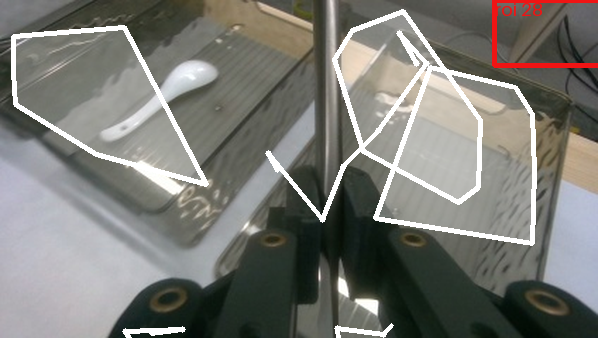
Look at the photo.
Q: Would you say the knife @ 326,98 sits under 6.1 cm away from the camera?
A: nope
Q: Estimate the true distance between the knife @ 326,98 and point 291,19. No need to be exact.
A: around 30 cm
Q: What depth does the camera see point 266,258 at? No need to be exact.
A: around 6 cm
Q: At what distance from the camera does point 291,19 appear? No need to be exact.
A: around 35 cm
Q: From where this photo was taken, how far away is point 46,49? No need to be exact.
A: around 26 cm
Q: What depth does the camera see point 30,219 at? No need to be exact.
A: around 25 cm
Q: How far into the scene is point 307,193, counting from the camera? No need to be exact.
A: around 9 cm
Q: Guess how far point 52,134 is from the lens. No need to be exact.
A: around 25 cm
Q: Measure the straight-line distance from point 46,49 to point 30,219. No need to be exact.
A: around 14 cm
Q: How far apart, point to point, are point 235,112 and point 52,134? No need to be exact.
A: around 15 cm
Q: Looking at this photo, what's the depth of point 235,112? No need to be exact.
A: around 31 cm
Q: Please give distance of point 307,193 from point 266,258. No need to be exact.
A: around 3 cm
